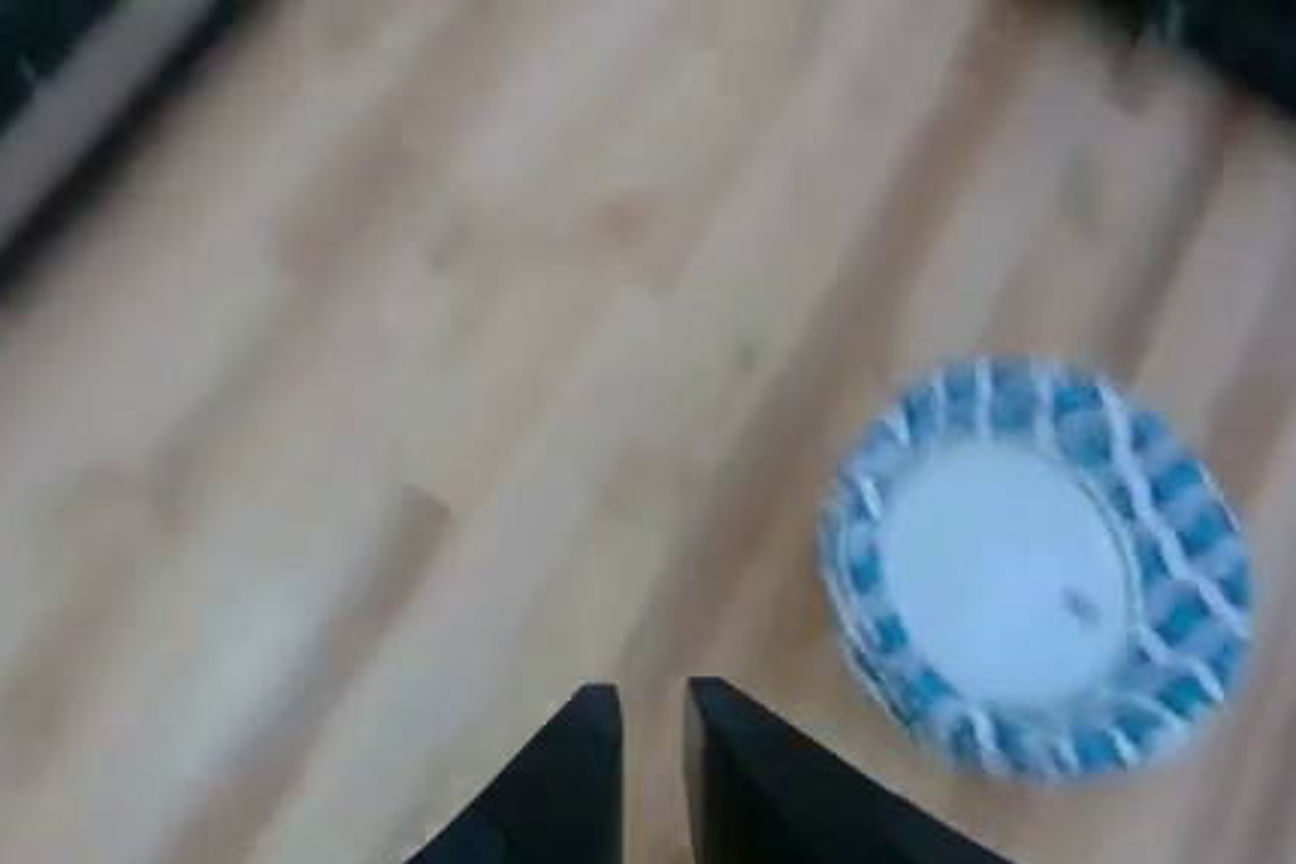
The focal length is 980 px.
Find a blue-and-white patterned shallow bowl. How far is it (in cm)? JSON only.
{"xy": [1034, 542], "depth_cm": 47.1}
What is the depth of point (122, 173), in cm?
45.4
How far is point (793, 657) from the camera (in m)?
0.468
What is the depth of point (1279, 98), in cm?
57.9
